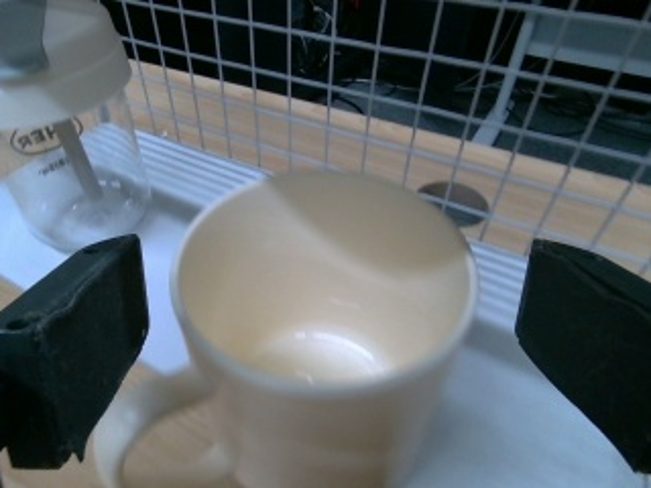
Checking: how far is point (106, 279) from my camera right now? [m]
The camera is 0.075 metres from point (106, 279).
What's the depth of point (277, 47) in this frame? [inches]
Its depth is about 48.8 inches.
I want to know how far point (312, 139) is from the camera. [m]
0.357 metres or so.
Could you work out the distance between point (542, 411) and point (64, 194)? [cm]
About 23.7 centimetres apart.
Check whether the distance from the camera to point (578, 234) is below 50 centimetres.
Yes
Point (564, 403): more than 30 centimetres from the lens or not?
No
